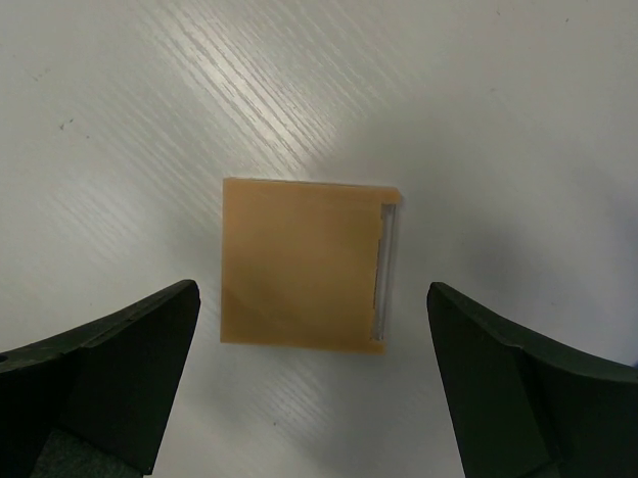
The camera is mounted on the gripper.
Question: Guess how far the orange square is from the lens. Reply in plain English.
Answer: Roughly 15.8 cm from the viewpoint.

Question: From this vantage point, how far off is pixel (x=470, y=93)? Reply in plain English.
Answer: Roughly 14.9 cm from the viewpoint.

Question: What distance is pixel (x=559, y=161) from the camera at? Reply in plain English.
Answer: 15.1 cm from the camera.

